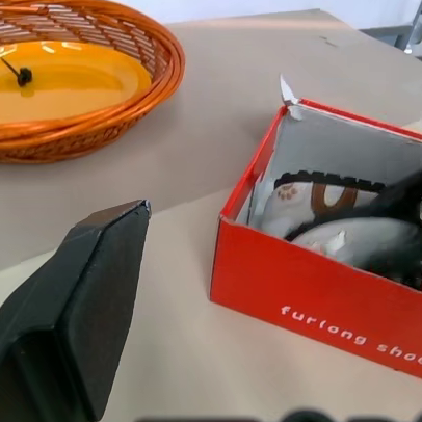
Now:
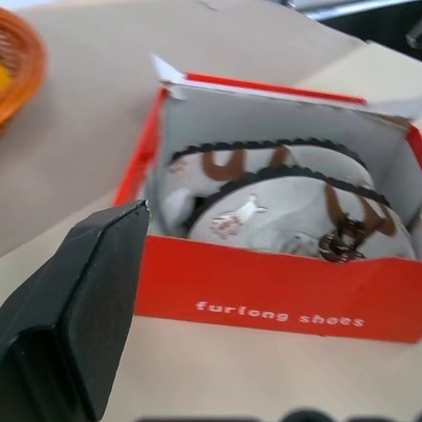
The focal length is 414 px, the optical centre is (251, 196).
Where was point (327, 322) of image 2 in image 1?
[404, 357]
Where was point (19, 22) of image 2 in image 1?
[168, 34]
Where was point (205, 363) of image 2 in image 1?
[277, 365]
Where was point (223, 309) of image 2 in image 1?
[305, 318]
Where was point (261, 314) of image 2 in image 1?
[339, 332]
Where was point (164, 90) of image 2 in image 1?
[285, 109]
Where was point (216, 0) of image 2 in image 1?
[337, 37]
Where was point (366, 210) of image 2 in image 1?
out of view
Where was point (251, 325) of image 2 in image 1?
[328, 342]
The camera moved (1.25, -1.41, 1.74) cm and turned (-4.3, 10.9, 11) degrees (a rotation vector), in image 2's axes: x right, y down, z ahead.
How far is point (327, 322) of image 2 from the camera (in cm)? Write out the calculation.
Same point in image 1: (404, 357)
Lens distortion: small
Without the rotation = (404, 357) rotated by (4.3, -10.9, -11) degrees = (340, 292)
Shift in y = 292 - 322 = -30 px
Pixels from centre = 292 - 196 = 96 px
Depth = (focal length × move down - pixels from centre × move ahead) / shift = (414 × (-1.41) - 96 × 1.74) / (-30) = (-583.74 - 167.04) / (-30) = -750.78 / (-30) = 25.0 cm
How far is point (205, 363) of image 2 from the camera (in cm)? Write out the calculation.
Same point in image 1: (277, 365)
Lens distortion: small
Without the rotation = (277, 365) rotated by (4.3, -10.9, -11) degrees = (227, 329)
Shift in y = 329 - 363 = -34 px
Pixels from centre = 329 - 196 = 133 px
Depth = (focal length × move down - pixels from centre × move ahead) / shift = (414 × (-1.41) - 133 × 1.74) / (-34) = (-583.74 - 231.42) / (-34) = -815.16 / (-34) = 24.0 cm
